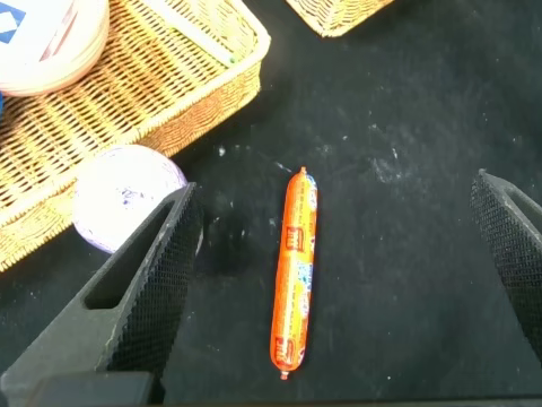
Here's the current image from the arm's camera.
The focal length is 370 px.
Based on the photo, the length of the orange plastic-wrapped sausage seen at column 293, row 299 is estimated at 17.6 cm.
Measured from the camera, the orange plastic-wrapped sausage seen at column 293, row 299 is 29.3 cm away.
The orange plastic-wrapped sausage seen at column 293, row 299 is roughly 2.8 cm across.
